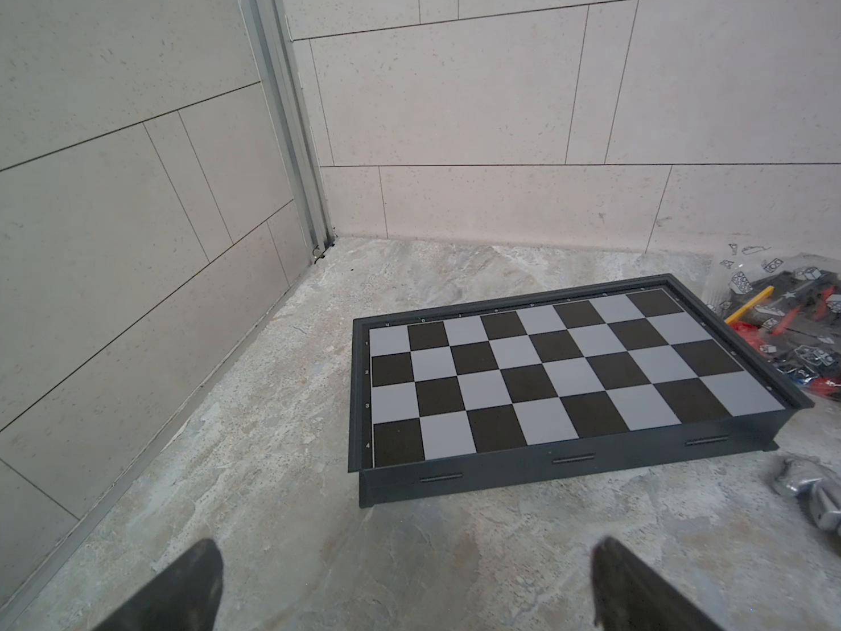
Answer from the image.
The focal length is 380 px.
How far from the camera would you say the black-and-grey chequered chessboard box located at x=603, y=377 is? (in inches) 9.1 inches
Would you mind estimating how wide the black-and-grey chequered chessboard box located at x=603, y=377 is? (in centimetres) 12.9 centimetres
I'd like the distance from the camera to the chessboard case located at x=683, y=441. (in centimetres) 21.2 centimetres
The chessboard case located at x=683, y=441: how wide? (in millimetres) 129 millimetres
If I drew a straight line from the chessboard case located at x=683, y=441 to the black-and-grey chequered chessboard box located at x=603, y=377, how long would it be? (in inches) 2.0 inches
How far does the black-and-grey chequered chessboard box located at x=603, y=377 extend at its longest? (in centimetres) 24.6 centimetres
